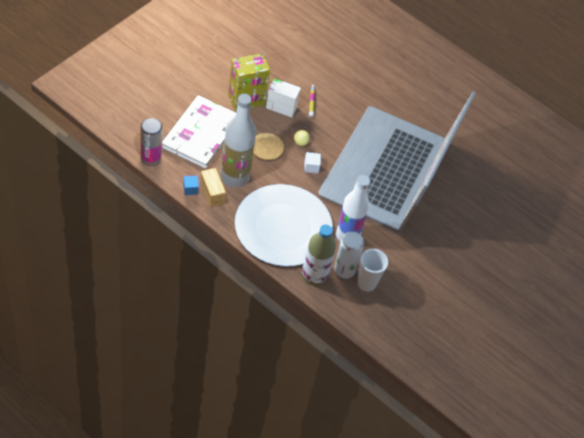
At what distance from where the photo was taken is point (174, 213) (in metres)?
3.851

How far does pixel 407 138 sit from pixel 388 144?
6.0 centimetres

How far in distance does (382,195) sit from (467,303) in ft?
1.178

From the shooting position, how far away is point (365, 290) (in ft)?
9.031

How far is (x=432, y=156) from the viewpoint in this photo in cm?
300.3

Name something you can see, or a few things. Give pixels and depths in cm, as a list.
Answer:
- book (199, 131): 295.1 cm

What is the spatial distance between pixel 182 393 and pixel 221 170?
58.9 centimetres

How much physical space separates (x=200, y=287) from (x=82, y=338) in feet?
2.516

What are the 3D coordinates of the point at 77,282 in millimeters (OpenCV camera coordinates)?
(-503, 148, 2657)

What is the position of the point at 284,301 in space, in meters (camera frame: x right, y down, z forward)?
(-0.025, 0.269, 3.704)

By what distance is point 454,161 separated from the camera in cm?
301.9

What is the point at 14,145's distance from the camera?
2414mm

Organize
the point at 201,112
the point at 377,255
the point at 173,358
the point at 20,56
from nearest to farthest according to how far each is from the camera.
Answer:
the point at 173,358 → the point at 377,255 → the point at 201,112 → the point at 20,56

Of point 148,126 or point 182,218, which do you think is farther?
point 182,218

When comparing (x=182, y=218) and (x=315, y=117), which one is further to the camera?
(x=182, y=218)

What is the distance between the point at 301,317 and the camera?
367.8cm

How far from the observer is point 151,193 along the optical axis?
12.755 ft

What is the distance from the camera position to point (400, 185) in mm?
2934
